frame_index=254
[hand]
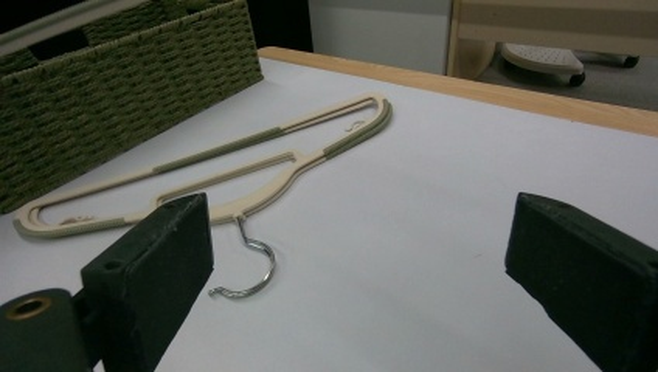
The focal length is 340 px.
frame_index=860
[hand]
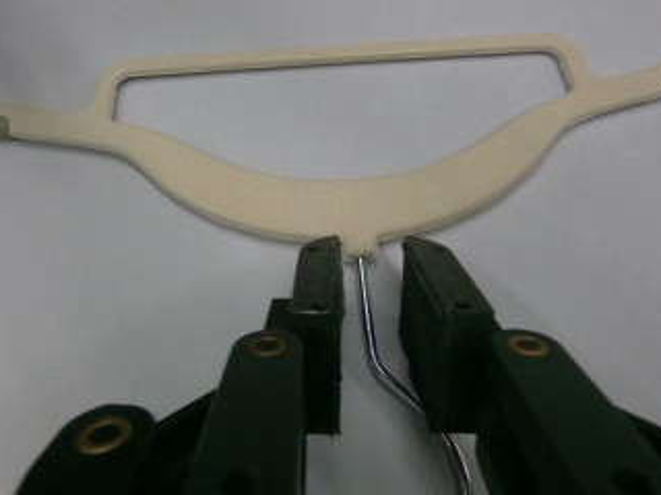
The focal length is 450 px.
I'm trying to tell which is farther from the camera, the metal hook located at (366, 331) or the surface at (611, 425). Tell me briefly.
The metal hook located at (366, 331) is further.
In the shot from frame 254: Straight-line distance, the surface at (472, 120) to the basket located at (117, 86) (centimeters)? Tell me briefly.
Somewhere around 40.8 cm.
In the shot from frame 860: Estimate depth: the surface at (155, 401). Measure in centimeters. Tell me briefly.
I'd say 10.4 cm.
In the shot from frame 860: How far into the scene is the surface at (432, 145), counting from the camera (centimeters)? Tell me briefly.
It's about 13.3 cm away.
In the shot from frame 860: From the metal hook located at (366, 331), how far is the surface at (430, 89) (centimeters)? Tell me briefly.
Around 8.4 cm.
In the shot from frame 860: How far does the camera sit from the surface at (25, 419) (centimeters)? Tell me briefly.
Its depth is about 10.3 cm.
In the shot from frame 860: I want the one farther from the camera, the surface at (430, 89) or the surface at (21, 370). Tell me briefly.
The surface at (430, 89) is further away.
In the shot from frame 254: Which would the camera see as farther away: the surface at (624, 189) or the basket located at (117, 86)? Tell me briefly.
The basket located at (117, 86) is further away.
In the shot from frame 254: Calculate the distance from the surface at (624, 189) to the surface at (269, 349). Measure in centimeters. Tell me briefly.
Best guess: 30.0 cm.
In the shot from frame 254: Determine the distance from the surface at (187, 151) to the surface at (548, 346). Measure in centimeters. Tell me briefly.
Approximately 38.8 cm.
